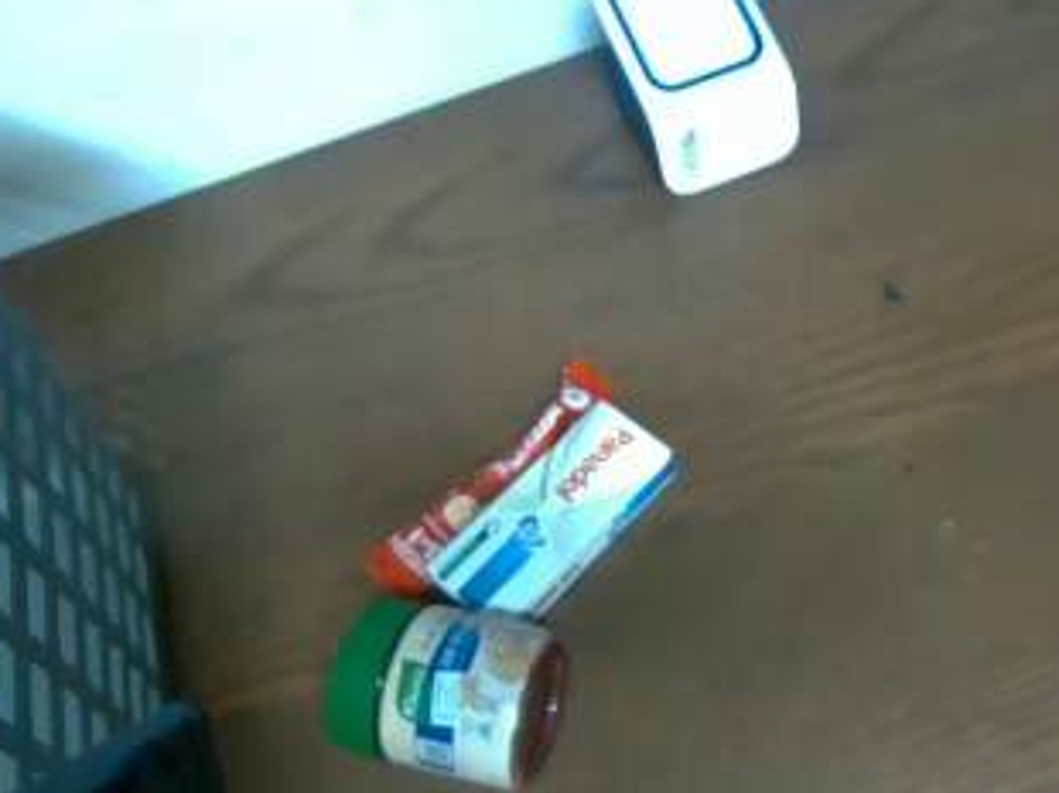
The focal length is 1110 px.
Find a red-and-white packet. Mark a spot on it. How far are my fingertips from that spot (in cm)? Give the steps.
Where the fingertips would meet: at (665, 770), depth ≈ 9.5 cm
Red-and-white packet: at (404, 558), depth ≈ 54.0 cm
Forward = object depth - fingertip depth = 54.0 - 9.5 = 44.5 cm
Right of the fingertips ≈ -13.1 cm
Down from the fingertips ≈ 5.4 cm
Distance = √(forward² + right² + down²) = √(44.5² + (-13.1)² + 5.4²) = 46.7 cm
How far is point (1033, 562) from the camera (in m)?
0.525
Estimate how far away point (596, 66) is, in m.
0.737
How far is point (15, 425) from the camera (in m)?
0.397
